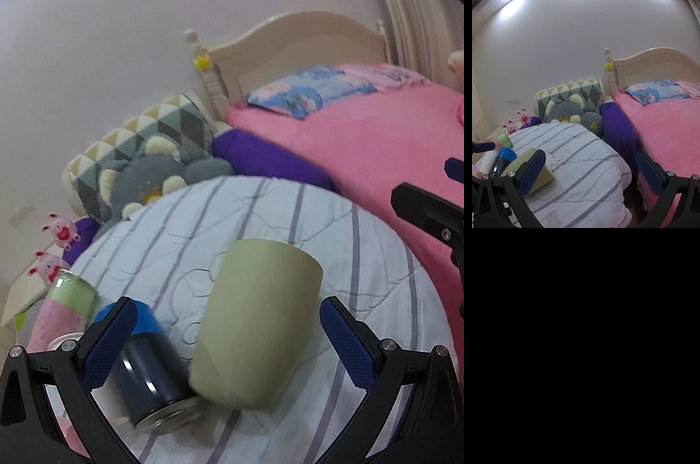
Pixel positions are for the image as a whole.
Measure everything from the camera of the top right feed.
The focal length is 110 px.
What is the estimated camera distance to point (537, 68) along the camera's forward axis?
3.524ft

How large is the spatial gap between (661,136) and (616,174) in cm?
38.0

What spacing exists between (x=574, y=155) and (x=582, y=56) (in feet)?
3.408

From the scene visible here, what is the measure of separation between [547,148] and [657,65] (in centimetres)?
133.8

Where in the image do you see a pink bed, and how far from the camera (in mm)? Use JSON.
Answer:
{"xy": [680, 131], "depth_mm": 388}

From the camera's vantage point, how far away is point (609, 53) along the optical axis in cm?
96.2

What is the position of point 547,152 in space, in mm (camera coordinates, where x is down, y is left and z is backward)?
(105, 109, -275)

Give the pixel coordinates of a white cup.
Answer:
(488, 162)

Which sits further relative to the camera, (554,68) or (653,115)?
(554,68)

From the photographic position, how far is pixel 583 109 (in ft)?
2.969

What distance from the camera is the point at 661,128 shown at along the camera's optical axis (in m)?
0.463

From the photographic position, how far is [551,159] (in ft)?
0.804

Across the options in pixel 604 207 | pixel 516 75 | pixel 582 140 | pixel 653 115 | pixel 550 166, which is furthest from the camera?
pixel 516 75

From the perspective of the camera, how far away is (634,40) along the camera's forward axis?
2.936 ft

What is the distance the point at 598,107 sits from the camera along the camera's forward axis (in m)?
0.970

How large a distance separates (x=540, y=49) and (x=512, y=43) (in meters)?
0.468

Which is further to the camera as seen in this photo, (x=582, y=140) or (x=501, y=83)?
(x=501, y=83)

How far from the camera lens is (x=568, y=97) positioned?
957mm

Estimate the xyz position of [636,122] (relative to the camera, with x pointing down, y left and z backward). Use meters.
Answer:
(0.045, -0.299, -0.592)
